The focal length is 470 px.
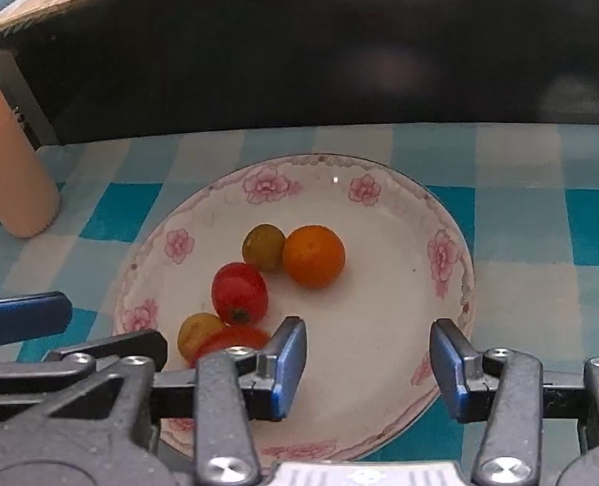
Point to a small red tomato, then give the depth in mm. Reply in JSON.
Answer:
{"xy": [239, 293], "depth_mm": 231}

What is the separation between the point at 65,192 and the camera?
37.6cm

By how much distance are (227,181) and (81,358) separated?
0.171 metres

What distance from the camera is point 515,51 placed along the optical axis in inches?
9.60

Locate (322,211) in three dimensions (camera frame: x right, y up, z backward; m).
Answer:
(0.013, 0.018, -0.276)

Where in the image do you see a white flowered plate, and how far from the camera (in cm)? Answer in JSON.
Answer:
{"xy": [427, 223], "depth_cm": 23.6}

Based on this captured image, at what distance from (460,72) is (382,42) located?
5.2 cm

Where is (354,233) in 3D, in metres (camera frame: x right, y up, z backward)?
(0.030, 0.005, -0.263)

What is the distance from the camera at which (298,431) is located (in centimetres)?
20.2

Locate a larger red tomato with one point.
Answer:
(236,338)

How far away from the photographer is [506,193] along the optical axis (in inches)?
10.38

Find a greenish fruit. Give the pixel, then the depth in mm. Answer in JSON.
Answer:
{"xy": [265, 247], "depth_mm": 250}

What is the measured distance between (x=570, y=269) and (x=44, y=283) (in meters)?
0.344

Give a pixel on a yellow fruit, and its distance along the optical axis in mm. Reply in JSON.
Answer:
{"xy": [198, 333], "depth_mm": 225}

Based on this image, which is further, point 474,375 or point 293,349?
point 293,349

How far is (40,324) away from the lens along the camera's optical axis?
7.12 inches

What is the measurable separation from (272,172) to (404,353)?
0.436ft

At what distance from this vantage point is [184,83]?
328 mm

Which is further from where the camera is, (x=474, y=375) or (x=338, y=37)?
(x=338, y=37)

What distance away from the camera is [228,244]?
0.279 meters

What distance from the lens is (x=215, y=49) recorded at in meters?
0.296

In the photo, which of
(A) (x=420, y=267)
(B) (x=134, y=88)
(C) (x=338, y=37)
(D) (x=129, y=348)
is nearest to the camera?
(D) (x=129, y=348)
